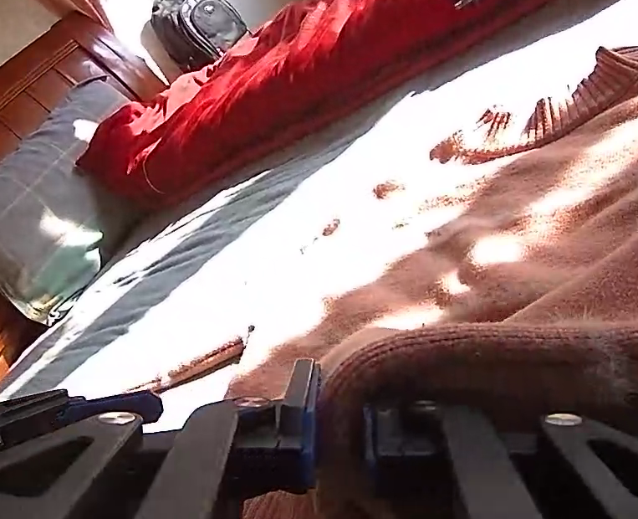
For my depth test, please say which of the spot at (313, 234) and the spot at (355, 123) is the farther object. Return JSON.
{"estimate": "spot at (355, 123)"}
Does the spot at (423, 180) lie farther from the camera than the spot at (518, 146)? Return JSON.
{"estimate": true}
Looking at this photo, what's the depth of the spot at (486, 43) in meters? Return JSON.
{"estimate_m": 0.704}
Depth reading at the spot at (84, 376) in meters? Return JSON.
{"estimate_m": 0.796}
Distance of the spot at (33, 376) from camera < 2 meters? Return JSON.
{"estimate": true}
Calculate the distance from the spot at (423, 180) to the spot at (355, 123). [meters] Return JSON.
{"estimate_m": 0.337}
